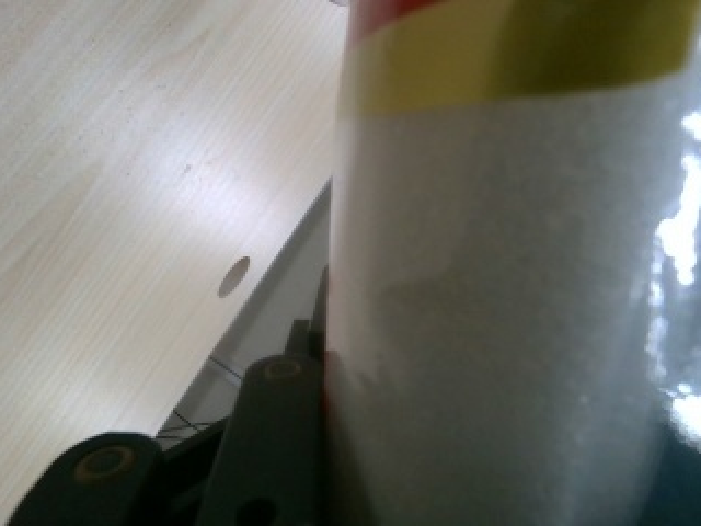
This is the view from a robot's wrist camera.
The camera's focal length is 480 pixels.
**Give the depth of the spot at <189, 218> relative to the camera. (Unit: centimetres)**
approximately 35.5 cm

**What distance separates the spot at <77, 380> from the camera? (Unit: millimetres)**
approximately 343 mm

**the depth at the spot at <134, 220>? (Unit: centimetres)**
approximately 29.6 cm

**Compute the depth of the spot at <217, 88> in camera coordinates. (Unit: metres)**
approximately 0.299 m

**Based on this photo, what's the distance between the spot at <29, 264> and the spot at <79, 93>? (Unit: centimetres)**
approximately 8.9 cm

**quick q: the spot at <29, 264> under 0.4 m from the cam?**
yes

